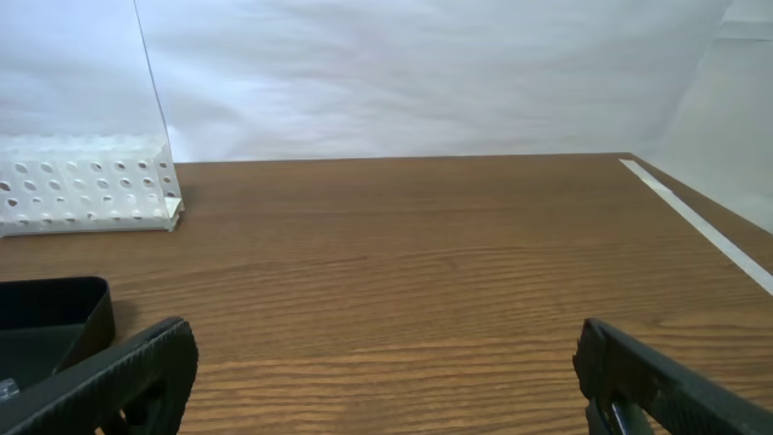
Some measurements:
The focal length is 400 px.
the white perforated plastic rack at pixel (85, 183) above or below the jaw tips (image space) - above
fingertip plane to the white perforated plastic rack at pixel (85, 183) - 26 cm
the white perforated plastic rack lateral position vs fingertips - left 32 cm
